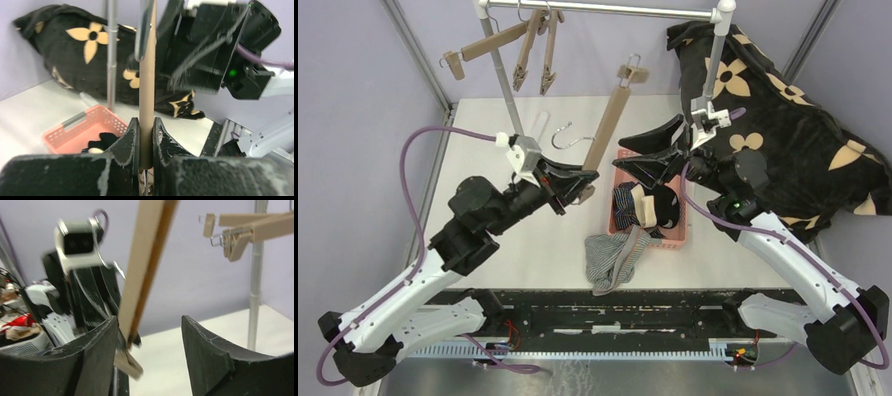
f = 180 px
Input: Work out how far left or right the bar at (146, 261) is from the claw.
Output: left: 0.002 m
